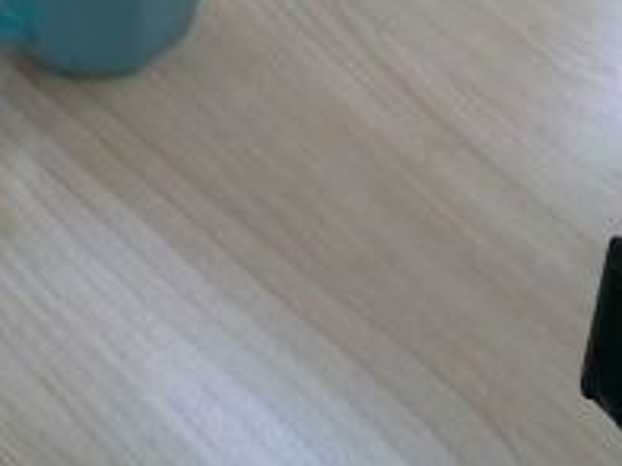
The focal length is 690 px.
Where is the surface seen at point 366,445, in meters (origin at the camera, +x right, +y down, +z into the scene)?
(0.014, 0.057, 0.190)

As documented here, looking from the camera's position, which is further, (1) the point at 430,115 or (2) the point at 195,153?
(1) the point at 430,115

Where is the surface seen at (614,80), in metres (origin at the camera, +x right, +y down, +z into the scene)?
(0.111, -0.057, 0.282)

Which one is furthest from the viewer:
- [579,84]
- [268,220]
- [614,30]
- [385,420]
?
[614,30]

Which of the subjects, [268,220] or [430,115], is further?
[430,115]

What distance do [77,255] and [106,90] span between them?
6.4 centimetres

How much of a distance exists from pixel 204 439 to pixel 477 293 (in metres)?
0.10

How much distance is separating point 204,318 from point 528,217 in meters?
0.11

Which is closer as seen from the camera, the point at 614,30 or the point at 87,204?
the point at 87,204

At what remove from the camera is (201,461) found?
0.18 metres

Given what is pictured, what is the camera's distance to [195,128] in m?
0.23

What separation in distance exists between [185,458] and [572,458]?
4.15 inches

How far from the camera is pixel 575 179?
0.25 m

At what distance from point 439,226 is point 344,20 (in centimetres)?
9.1

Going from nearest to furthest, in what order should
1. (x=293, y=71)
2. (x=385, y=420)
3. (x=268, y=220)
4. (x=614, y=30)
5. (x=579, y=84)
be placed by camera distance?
(x=385, y=420), (x=268, y=220), (x=293, y=71), (x=579, y=84), (x=614, y=30)

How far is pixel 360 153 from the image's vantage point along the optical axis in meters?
0.24

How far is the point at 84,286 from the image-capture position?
191mm

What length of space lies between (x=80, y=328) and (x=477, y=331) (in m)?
0.12

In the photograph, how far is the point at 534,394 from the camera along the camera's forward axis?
21.0 centimetres

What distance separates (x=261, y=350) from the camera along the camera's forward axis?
7.71 inches

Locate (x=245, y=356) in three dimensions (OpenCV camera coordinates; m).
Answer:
(-0.019, 0.035, 0.193)

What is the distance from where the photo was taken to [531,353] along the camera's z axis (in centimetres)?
21.6

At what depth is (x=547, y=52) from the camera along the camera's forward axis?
0.926 ft
